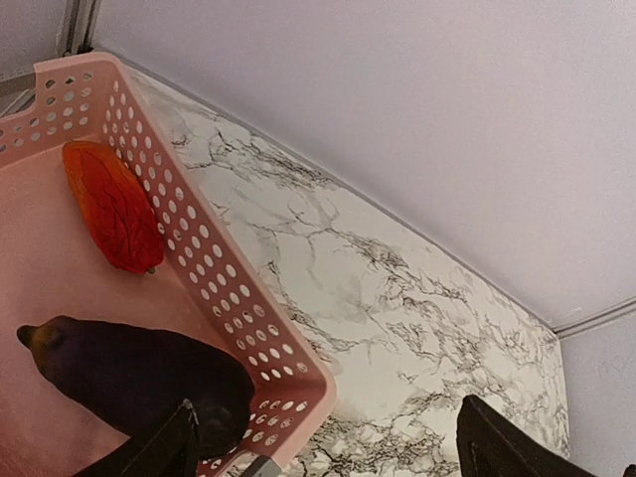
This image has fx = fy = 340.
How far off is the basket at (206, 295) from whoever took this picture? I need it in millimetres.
230 mm
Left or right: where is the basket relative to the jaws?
left
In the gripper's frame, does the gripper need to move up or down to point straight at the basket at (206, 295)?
down
